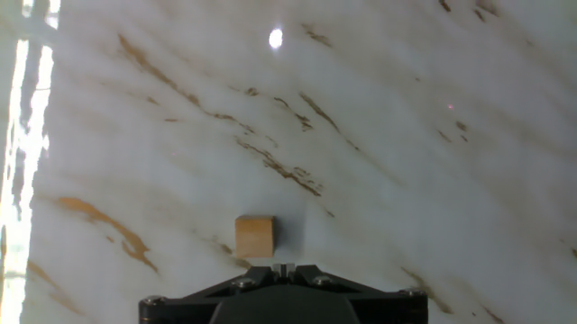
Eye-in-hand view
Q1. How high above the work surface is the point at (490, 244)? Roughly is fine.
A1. 0 mm

